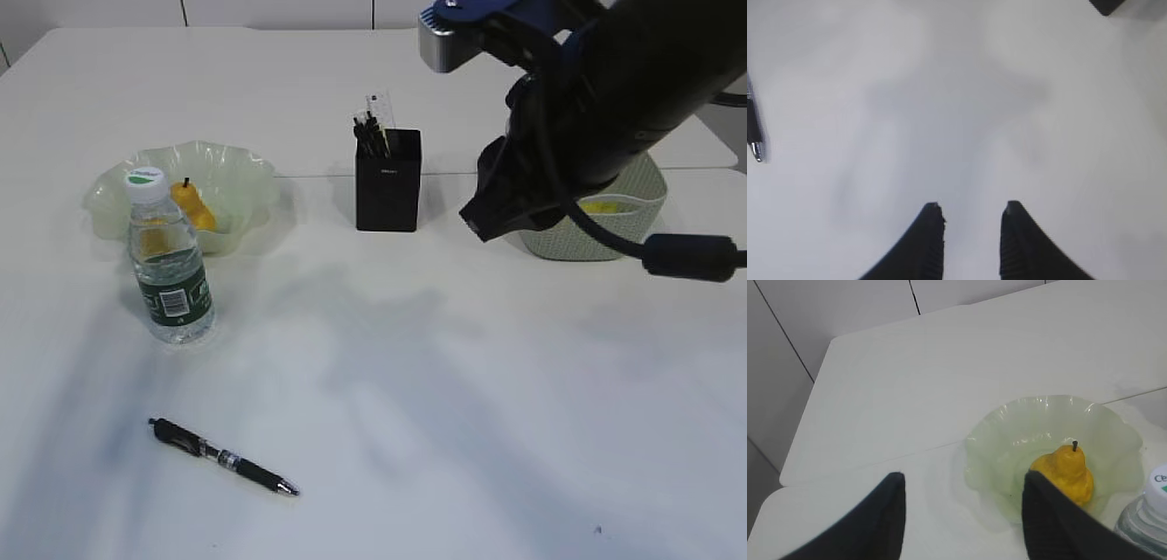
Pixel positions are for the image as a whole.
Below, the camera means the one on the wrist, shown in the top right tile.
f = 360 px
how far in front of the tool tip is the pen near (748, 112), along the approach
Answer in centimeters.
19.6 cm

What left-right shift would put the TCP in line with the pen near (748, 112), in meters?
Left by 0.184 m

